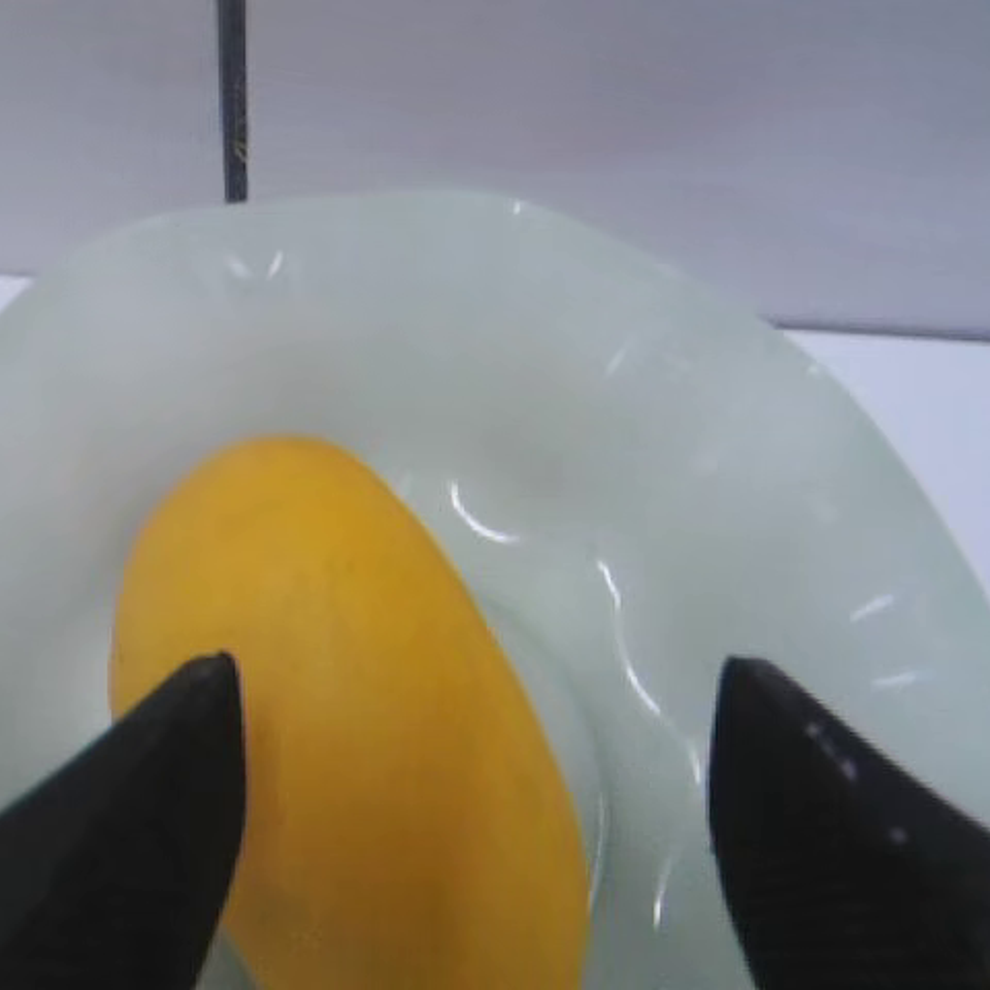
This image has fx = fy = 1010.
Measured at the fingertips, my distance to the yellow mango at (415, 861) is 4.1 cm.
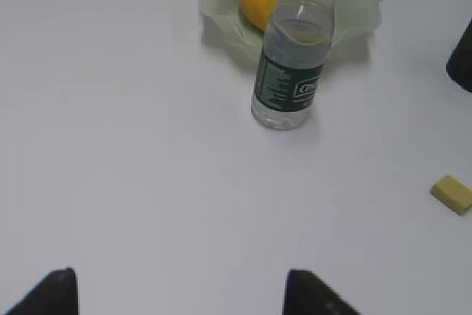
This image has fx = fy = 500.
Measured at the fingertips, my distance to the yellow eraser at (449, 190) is 40.7 cm.
